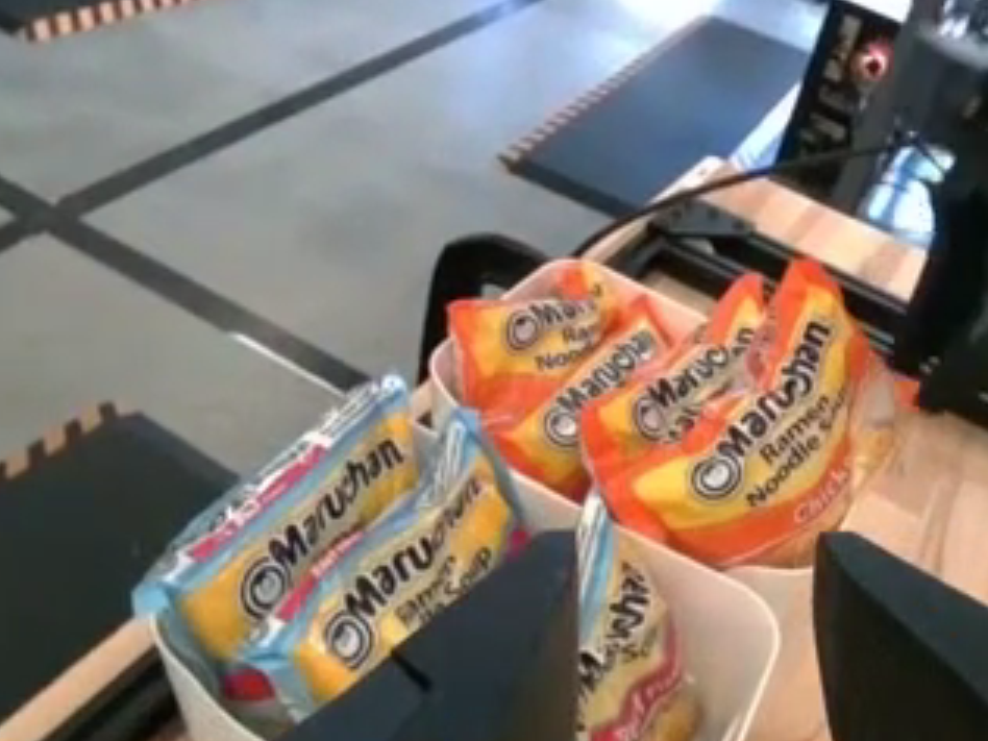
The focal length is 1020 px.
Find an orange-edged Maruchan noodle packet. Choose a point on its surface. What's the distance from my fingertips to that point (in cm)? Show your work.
Where the fingertips would meet: at (697, 580), depth ~ 11.0 cm
Orange-edged Maruchan noodle packet: at (526, 336), depth ~ 47.5 cm
Ahead = object depth - fingertip depth = 47.5 - 11.0 = 36.5 cm
Right of the fingertips ~ -4.6 cm
Down from the fingertips ~ -5.1 cm
Straight-line distance = sqrt(ahead**2 + right**2 + down**2) = sqrt(36.5**2 + (-4.6)**2 + (-5.1)**2) = 37.1 cm
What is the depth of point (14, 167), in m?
2.10
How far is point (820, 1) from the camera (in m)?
4.13
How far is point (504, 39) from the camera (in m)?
3.13
